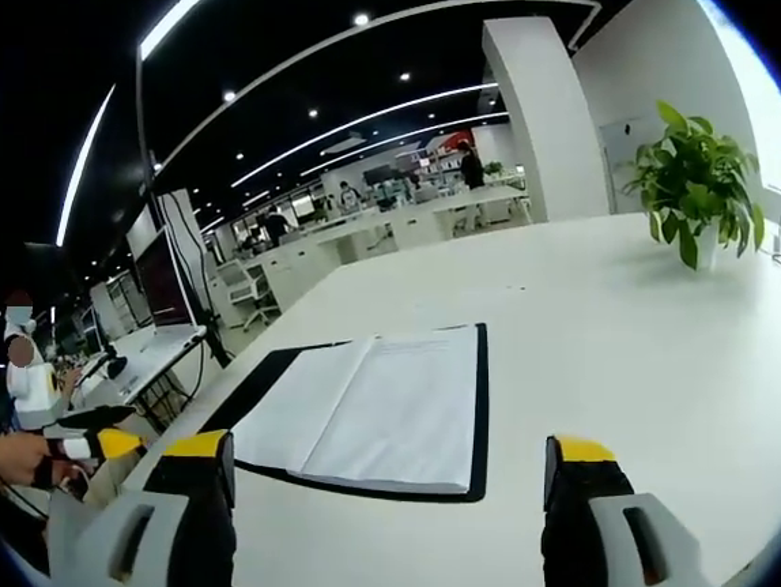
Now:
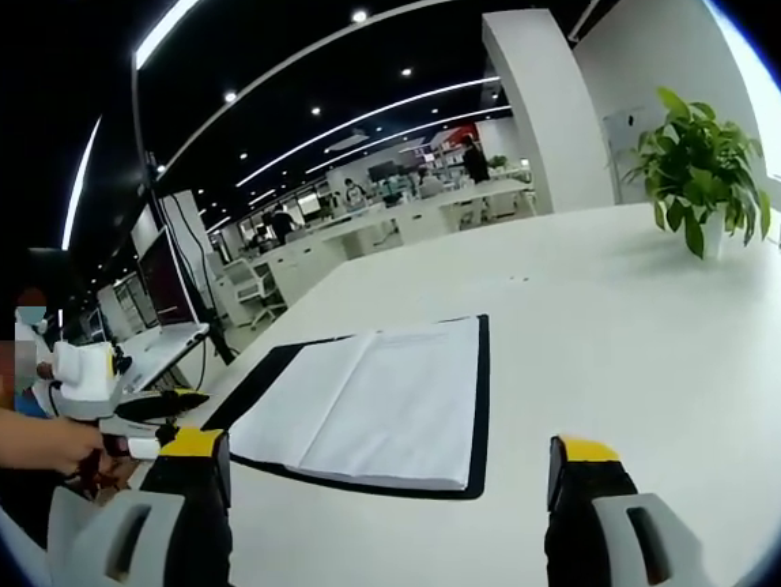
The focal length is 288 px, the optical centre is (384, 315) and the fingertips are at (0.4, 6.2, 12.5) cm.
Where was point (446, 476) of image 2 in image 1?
[448, 480]
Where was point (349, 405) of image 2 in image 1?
[350, 411]
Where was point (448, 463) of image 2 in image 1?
[450, 469]
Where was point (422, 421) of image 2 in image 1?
[424, 429]
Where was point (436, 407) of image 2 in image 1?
[437, 416]
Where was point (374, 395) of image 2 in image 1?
[375, 402]
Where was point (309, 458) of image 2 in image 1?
[311, 464]
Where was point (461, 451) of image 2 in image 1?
[463, 457]
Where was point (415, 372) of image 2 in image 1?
[416, 379]
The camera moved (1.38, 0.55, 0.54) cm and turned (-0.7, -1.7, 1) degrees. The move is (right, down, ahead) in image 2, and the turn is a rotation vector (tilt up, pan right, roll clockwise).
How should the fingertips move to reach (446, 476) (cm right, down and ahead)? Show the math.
Match in image 1: (448, 480)
Lens distortion: too large to triangulate
Estimated depth ≈ 22.0 cm
Right of the camera ≈ 5.4 cm
Down from the camera ≈ 14.0 cm
From the fingertips = (right, down, depth) − fingertips = (5.4, 14.0, 22.0) − (0.4, 6.2, 12.5) = (5.0, 7.8, 9.5) cm
If I closed now, would that point be between the fingertips? no
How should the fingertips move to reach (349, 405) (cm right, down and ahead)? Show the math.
Match in image 1: (350, 411)
Lens distortion: too large to triangulate
Estimated depth ≈ 36.2 cm
Right of the camera ≈ -4.7 cm
Down from the camera ≈ 11.7 cm
From the fingertips = (right, down, depth) − fingertips = (-4.7, 11.7, 36.2) − (0.4, 6.2, 12.5) = (-5.1, 5.5, 23.7) cm
If I closed now, would that point be between the fingertips? no
